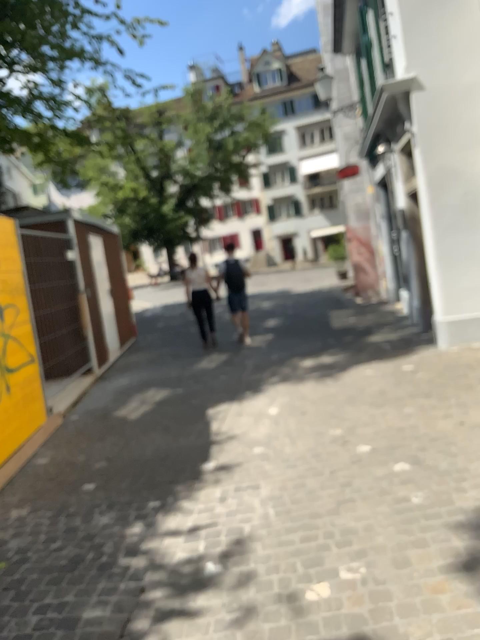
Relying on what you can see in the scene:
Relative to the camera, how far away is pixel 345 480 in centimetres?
321

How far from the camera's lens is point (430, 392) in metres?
4.49

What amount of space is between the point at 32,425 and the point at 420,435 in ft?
11.1

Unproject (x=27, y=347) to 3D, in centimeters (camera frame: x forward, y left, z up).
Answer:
(499, 197, -27)

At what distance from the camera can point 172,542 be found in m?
2.92

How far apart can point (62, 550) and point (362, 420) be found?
7.62 ft

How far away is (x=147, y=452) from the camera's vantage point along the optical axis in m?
4.46

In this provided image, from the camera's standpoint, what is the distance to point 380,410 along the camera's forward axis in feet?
14.2

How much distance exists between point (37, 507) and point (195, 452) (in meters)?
1.23

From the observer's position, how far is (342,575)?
2309 millimetres

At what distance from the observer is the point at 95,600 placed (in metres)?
2.54

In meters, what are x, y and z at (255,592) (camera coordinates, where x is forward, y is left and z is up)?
(2.34, -0.06, -1.19)

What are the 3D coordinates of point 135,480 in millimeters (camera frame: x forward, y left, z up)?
(3898, 765, -1169)

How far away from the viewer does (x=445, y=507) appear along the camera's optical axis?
2.66 meters

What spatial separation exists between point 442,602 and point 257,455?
207 cm

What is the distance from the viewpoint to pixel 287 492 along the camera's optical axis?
3240 millimetres
